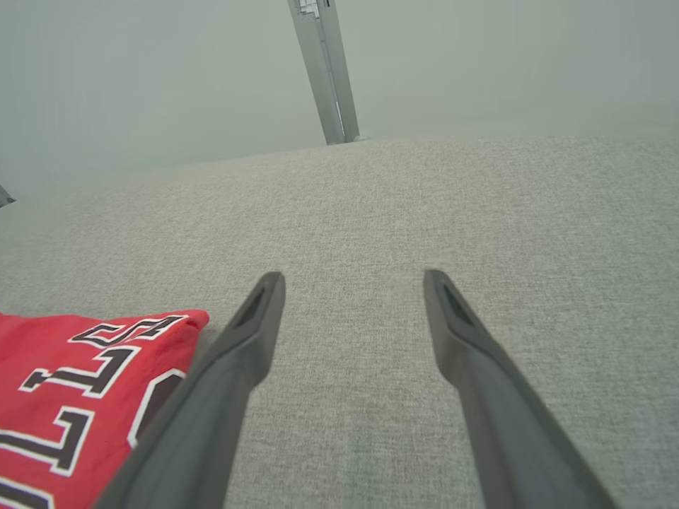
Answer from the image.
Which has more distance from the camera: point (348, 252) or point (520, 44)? Point (520, 44) is the farther one.
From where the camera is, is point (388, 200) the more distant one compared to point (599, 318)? Yep
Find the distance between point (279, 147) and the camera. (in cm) Roughly 75.3 cm from the viewpoint.
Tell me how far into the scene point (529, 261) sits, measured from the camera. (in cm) 20.6 cm, roughly.
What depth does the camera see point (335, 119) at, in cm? It's about 70.3 cm away.
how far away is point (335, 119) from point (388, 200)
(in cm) It comes to 48.4 cm.
